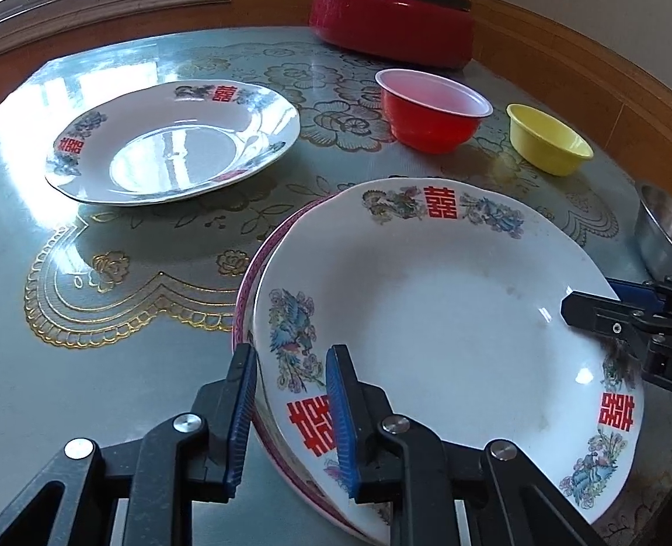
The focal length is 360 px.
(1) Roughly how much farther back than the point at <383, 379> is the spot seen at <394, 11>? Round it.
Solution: 31 centimeters
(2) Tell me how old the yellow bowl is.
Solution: Can't tell from the photo.
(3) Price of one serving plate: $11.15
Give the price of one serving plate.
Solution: $11.15
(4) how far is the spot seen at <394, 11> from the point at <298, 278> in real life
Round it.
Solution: 54 centimeters
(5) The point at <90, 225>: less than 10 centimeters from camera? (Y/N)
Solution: N
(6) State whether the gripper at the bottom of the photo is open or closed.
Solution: The gripper is open, with a gap between its fingers.
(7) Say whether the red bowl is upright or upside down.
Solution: The red bowl is upright.
